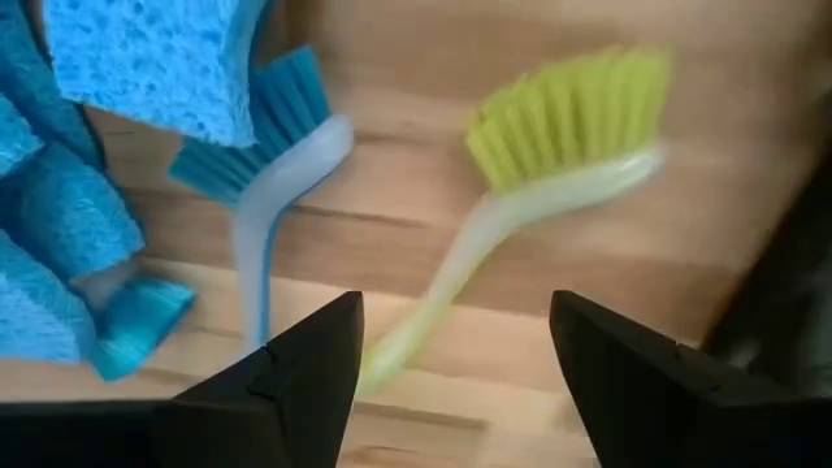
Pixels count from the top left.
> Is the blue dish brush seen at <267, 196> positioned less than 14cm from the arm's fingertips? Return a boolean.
True
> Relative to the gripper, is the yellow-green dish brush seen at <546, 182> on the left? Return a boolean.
False
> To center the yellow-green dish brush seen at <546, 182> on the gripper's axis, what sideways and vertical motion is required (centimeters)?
Right 3.3cm / up 2.0cm
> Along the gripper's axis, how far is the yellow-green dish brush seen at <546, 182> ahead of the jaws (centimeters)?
5.0cm
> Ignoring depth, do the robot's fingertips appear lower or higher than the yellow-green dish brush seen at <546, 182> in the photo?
Lower
